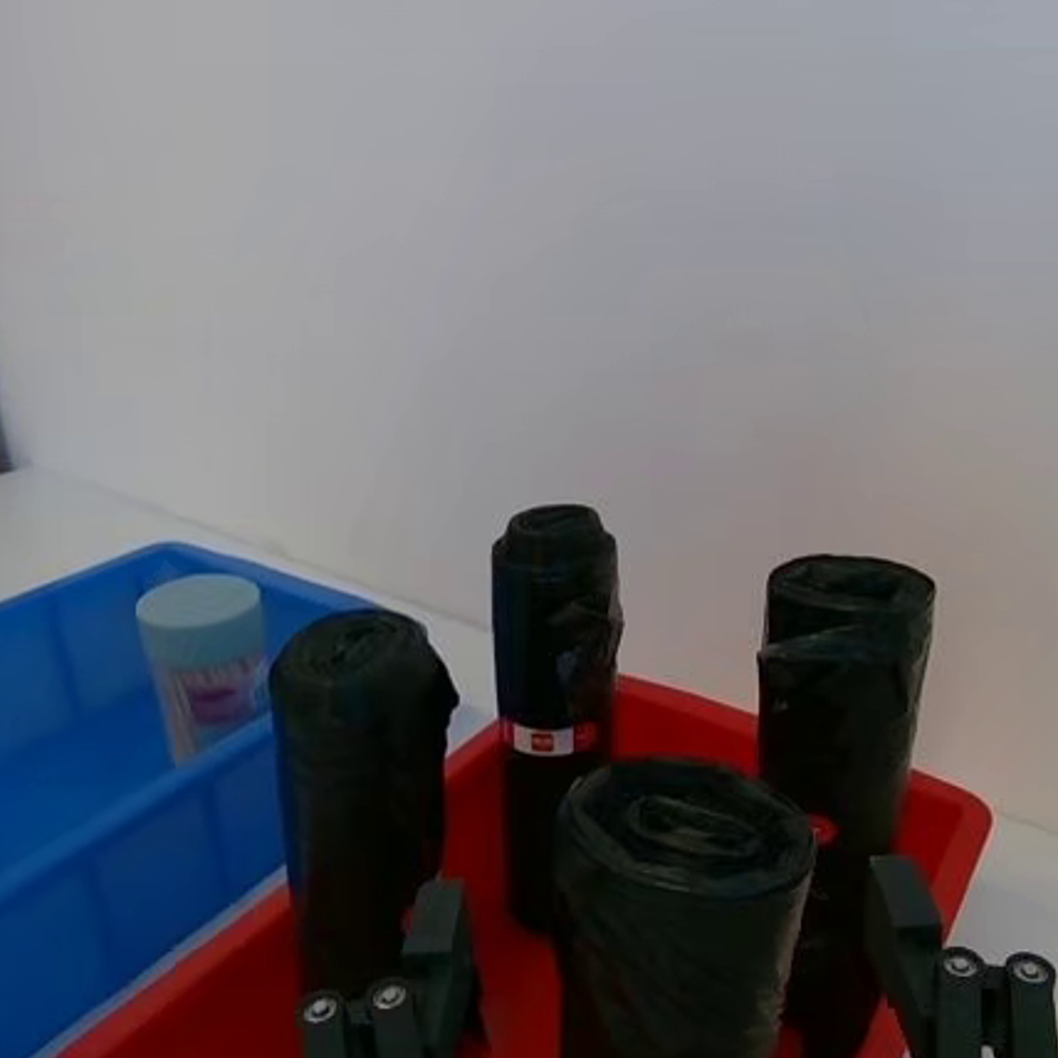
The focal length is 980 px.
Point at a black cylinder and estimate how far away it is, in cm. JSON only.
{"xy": [685, 859], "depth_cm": 17.4}
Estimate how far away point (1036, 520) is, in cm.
39.0
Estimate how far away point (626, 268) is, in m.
0.44
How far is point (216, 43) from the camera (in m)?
0.52
